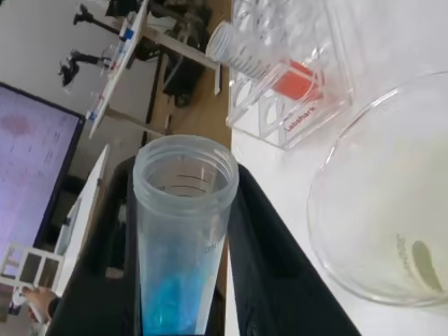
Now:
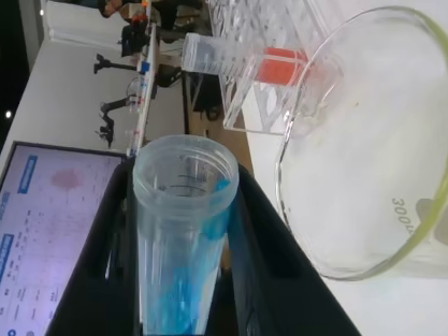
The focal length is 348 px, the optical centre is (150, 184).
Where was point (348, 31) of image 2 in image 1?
[368, 68]
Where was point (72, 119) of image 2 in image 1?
[37, 64]
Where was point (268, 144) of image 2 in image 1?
[253, 149]
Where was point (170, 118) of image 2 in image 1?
[137, 93]
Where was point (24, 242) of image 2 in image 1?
out of view
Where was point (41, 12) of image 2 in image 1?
out of view
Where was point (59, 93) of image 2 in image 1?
[29, 33]
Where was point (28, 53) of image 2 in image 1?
out of view
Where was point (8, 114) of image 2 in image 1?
out of view
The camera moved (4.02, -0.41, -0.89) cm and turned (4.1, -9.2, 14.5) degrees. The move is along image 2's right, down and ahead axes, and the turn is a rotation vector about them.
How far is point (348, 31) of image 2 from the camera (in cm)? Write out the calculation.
Same point in image 1: (368, 68)
Lens distortion: small
With the camera's turn undone = (368, 68) rotated by (-4.1, 9.2, -14.5) degrees = (408, 21)
Disparity in x = 408 - 348 = 60 px
Pixels from centre = 408 - 150 = 258 px
Depth = (focal length * move right - pixels from centre * move ahead) / disparity = (348 * 4.02 - 258 * (-0.89)) / 60 = (1398.96 - (-229.62)) / 60 = 1628.58 / 60 = 27.1 cm
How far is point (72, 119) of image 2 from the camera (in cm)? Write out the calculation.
Same point in image 1: (37, 64)
Lens distortion: small
With the camera's turn undone = (37, 64) rotated by (-4.1, 9.2, -14.5) degrees = (76, 119)
Disparity in x = 76 - 72 = 4 px, too small to triangulate
Depth by eye ≈ 428.1 cm
